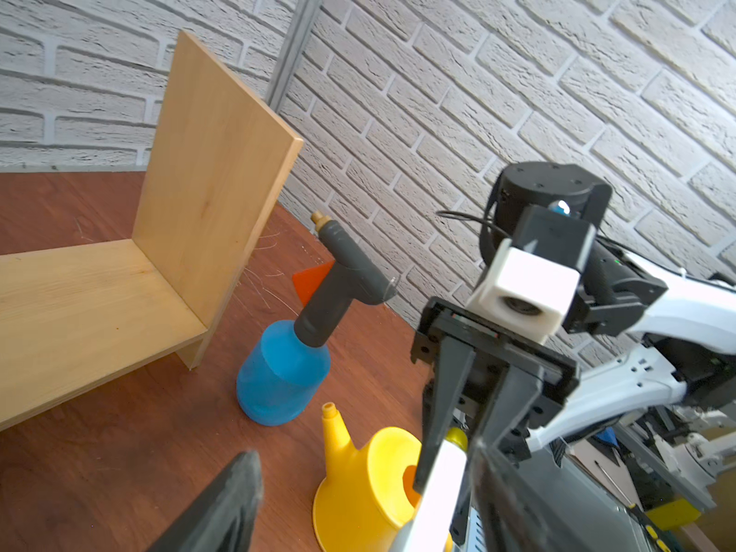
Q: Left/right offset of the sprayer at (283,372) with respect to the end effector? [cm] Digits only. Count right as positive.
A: -9.5
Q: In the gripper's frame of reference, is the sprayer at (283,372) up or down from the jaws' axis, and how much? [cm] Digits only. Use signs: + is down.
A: 14.7
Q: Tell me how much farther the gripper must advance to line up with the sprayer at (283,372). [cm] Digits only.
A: 20.2
